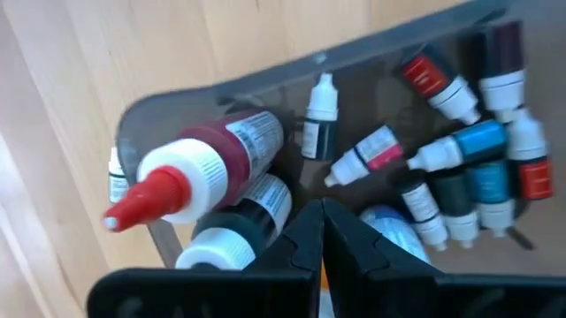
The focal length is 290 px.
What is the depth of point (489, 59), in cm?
14.6
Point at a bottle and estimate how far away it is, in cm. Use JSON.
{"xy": [197, 171], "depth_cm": 10.2}
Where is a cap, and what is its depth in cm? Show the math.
Location: (323, 105)
Edge pixels: (321, 74), (321, 119)
Apparent size = 119 - 74 = 45 px
Physical size ≈ 2.7 cm
Depth = focal length × physical size / apparent size = 290 × 2.7 / 45 = 17.4 cm
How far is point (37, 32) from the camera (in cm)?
20.2
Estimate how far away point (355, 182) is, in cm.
19.0
